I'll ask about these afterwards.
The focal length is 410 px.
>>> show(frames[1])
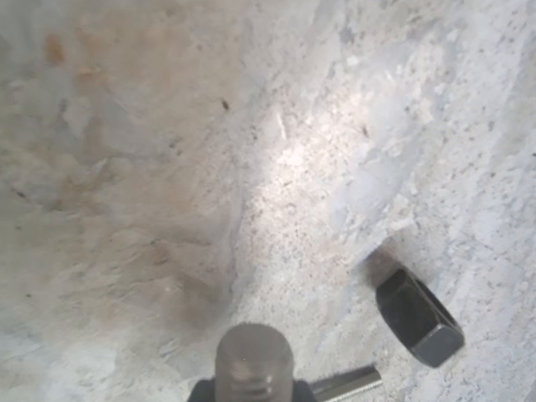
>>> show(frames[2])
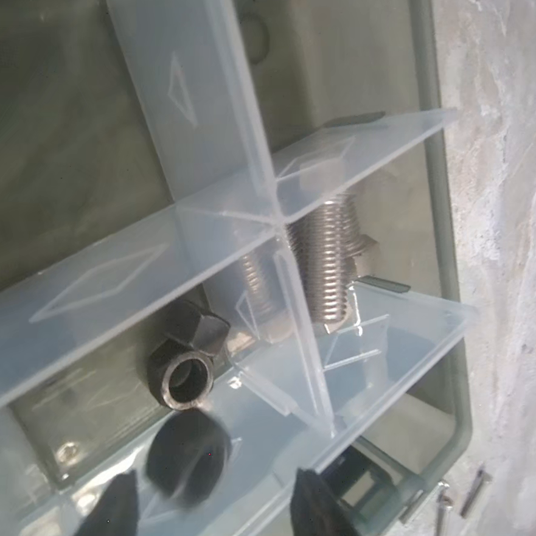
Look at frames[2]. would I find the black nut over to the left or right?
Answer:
left
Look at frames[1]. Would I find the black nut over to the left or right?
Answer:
right
